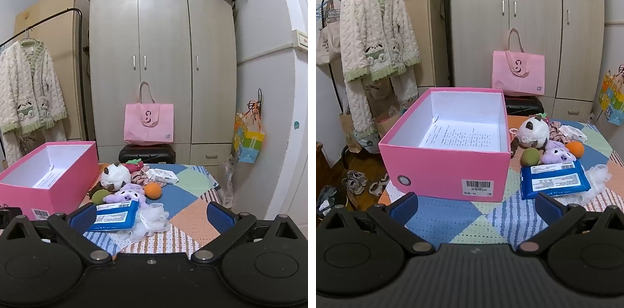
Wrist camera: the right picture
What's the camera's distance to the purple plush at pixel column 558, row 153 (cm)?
35.6

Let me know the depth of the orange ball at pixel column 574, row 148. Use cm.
38.4

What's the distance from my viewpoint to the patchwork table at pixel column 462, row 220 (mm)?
276

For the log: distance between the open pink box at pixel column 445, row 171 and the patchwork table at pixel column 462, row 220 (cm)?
8.4

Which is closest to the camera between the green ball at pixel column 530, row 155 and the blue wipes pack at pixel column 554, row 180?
blue wipes pack

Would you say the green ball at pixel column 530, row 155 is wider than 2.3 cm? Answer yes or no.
yes

